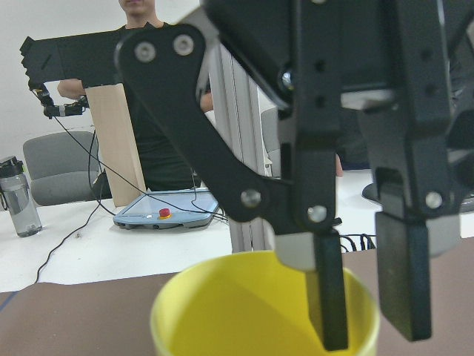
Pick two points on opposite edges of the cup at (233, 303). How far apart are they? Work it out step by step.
Real span ≈ 8.5 cm
Edges: (154, 303), (375, 303)
Span in the image = 375 - 154 = 221 px
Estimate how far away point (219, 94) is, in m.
0.46
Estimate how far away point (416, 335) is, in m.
0.12
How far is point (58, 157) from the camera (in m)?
2.12
